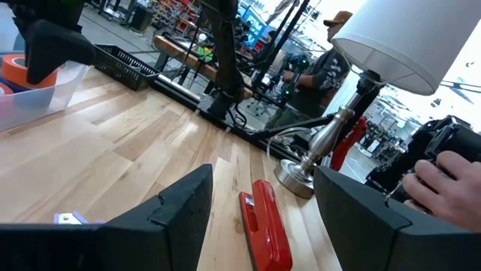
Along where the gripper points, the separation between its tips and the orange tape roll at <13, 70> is 25.1cm.
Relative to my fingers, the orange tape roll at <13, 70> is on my left.
